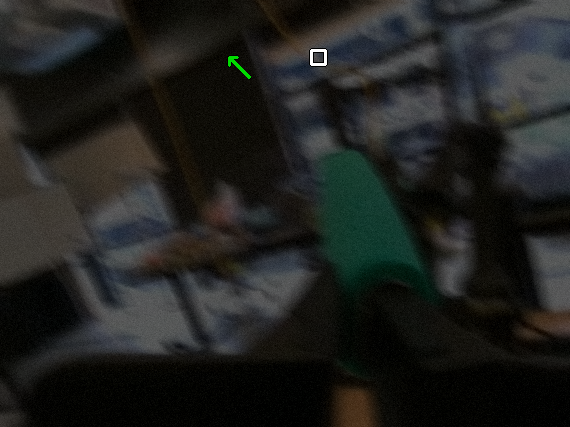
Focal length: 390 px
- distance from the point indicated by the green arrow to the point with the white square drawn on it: 0.83 metres
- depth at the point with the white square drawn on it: 3.48 metres
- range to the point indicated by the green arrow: 3.60 metres
